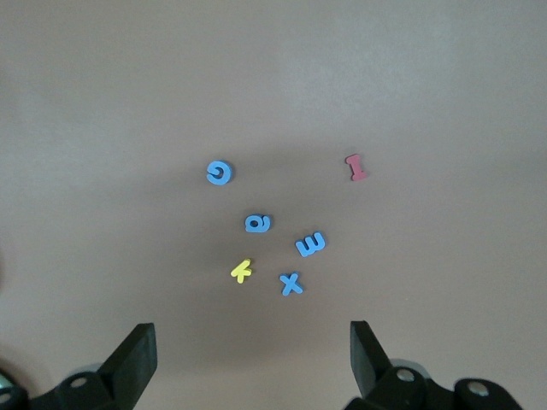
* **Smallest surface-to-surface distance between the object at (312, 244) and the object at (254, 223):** 1.6 inches
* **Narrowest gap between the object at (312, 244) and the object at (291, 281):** 1.1 inches
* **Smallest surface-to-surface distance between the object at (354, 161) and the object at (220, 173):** 5.8 inches
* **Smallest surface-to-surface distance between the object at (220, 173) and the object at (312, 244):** 4.8 inches
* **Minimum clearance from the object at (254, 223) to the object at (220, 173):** 2.1 inches
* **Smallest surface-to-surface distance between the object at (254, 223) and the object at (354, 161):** 4.7 inches
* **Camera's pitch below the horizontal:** 74°
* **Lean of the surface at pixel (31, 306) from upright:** 90°
